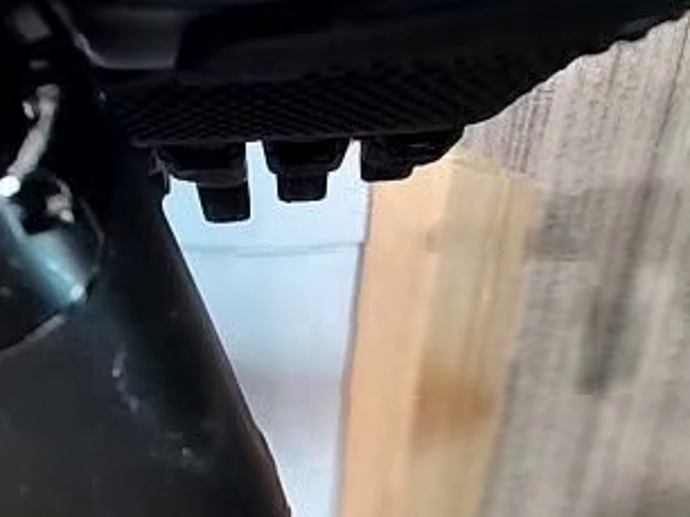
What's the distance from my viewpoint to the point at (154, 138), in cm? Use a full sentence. The point at (154, 138) has a depth from the camera of 7.4 cm.
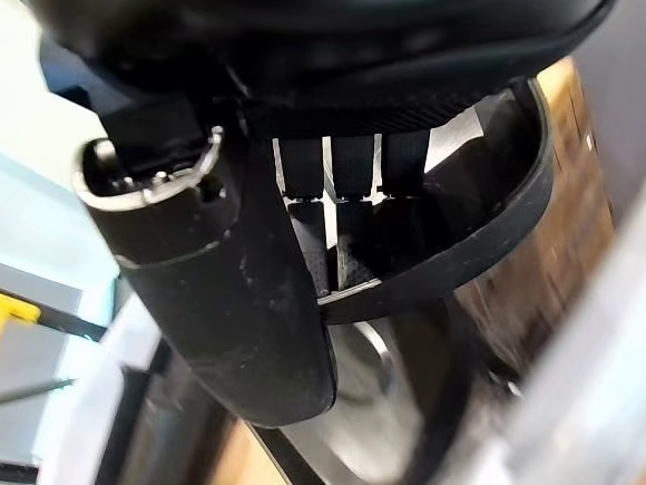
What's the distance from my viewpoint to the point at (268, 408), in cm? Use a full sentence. The point at (268, 408) has a depth from the camera of 9.5 cm.
